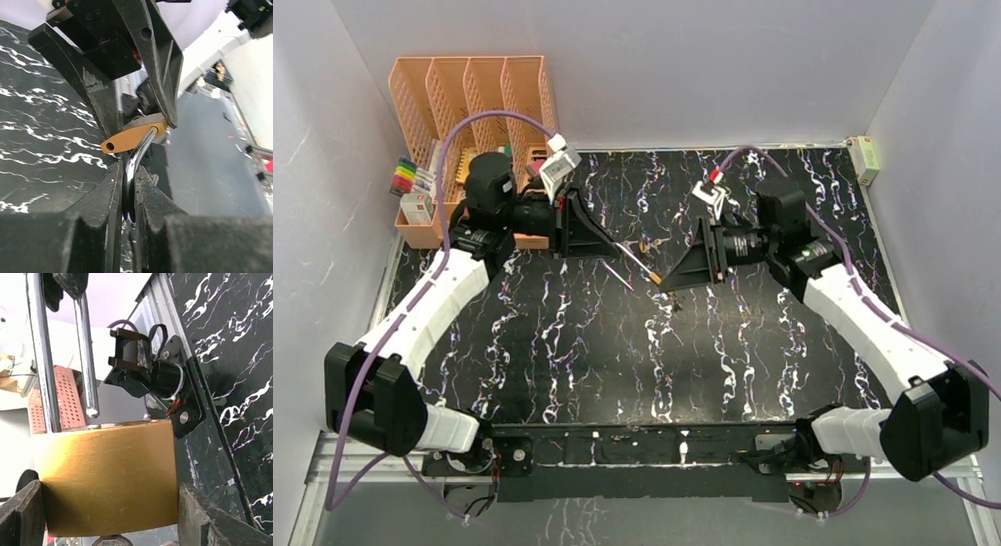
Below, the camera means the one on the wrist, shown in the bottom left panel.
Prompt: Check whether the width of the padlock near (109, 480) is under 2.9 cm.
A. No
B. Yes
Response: A.

